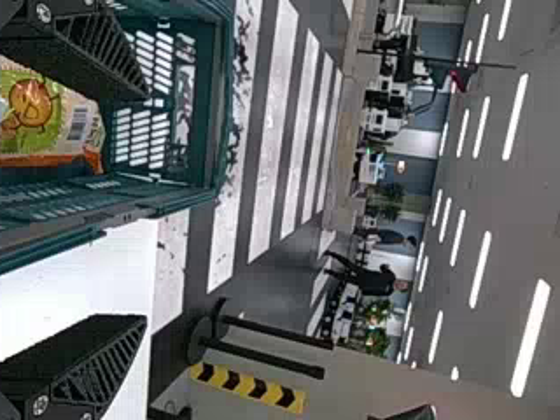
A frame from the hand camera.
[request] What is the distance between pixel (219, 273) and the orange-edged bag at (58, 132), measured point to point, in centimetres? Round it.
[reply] 254
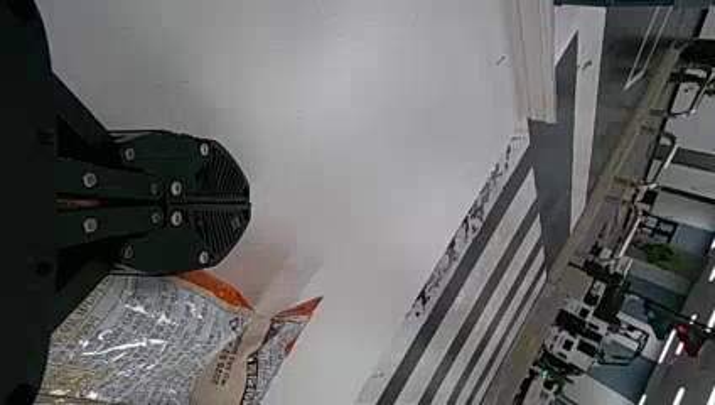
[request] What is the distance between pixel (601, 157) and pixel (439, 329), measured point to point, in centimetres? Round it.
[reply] 428
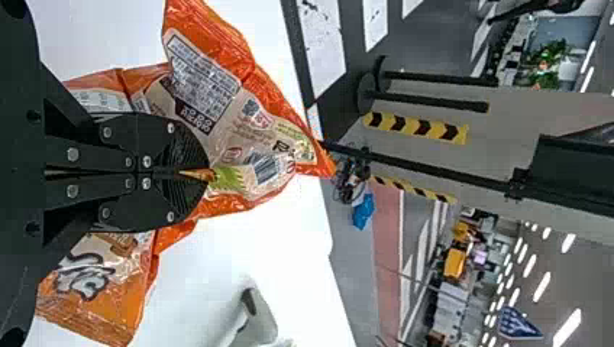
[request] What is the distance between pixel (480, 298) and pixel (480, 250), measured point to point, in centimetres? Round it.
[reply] 157
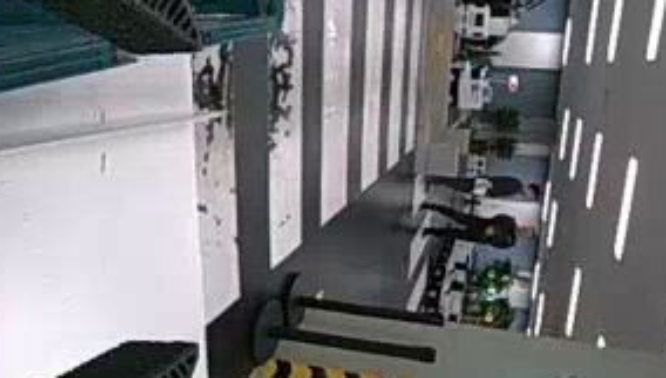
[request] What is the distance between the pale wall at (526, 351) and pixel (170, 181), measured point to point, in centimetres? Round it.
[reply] 276
